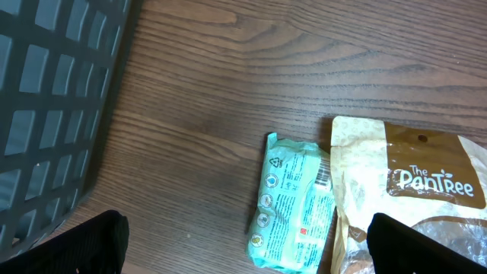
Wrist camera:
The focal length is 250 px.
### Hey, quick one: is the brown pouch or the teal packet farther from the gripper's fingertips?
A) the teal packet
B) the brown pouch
B

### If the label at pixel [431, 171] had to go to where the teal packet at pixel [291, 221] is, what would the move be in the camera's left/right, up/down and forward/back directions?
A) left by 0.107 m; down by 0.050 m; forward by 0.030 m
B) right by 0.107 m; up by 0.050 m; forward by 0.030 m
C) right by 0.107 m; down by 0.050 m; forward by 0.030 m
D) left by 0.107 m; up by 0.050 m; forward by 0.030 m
A

